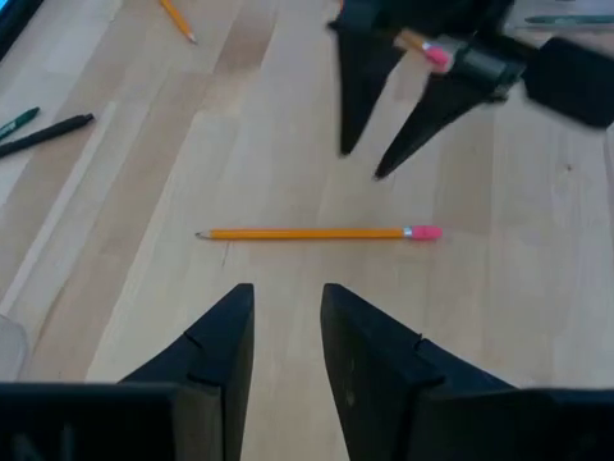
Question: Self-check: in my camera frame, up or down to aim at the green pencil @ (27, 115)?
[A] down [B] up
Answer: B

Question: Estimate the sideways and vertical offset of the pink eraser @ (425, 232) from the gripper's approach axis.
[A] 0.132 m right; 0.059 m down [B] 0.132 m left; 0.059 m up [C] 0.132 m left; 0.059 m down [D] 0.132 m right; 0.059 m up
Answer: A

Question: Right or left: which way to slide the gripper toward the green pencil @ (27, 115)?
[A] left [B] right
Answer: A

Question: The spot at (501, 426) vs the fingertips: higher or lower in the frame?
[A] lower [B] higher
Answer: A

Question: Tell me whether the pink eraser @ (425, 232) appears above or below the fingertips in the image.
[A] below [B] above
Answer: B

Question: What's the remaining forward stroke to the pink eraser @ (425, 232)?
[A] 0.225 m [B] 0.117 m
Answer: A

